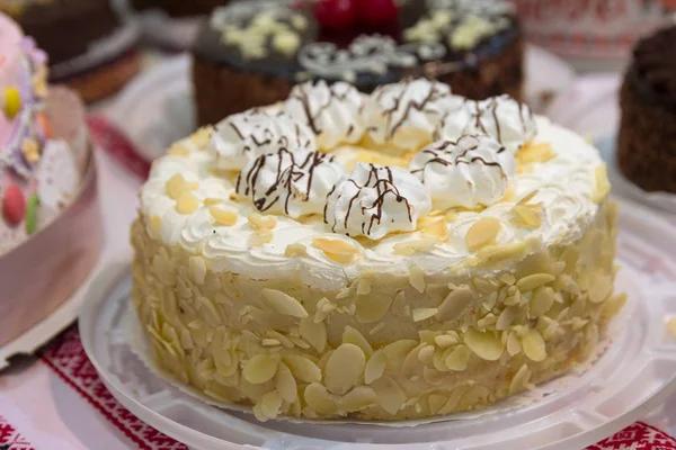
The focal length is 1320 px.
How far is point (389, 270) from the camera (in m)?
0.582
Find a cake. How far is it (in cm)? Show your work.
Pixel: (374, 254)
Edges: (134, 268), (614, 241)
Apparent size = sqrt((614 - 134)**2 + (268 - 241)**2) = 481 px
Physical size ~ 22.3 cm
Distance = focal length * physical size / apparent size = 1320 * 22.3 / 481 = 61.2 cm
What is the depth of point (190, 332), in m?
0.627
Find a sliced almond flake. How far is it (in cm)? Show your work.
Pixel: (344, 368)
Edges: (332, 392), (356, 345)
Apparent size = sqrt((356 - 332)**2 + (392 - 345)**2) = 53 px
Physical size ~ 2.3 cm
Distance = focal length * physical size / apparent size = 1320 * 2.3 / 53 = 57.3 cm
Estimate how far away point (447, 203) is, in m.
0.622
